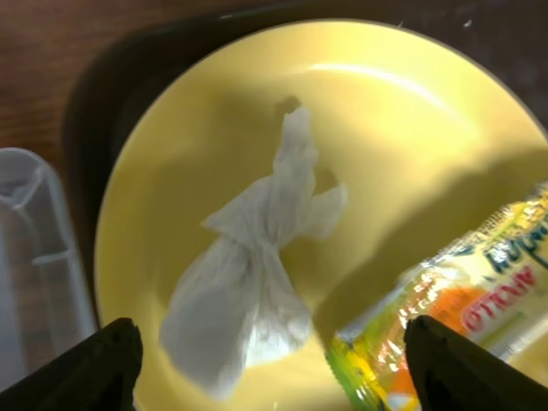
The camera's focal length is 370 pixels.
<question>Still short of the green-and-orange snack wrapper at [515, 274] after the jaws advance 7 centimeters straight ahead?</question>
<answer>No.</answer>
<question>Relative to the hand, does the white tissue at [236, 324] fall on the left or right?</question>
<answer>Left.</answer>
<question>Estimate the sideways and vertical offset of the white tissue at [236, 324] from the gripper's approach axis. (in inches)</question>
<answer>0.4 inches to the left, 0.9 inches down.</answer>
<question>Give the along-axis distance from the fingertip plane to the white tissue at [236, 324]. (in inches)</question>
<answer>~1.1 inches.</answer>
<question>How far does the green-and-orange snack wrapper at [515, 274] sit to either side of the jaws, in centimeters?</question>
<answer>9.4 centimeters to the right.</answer>
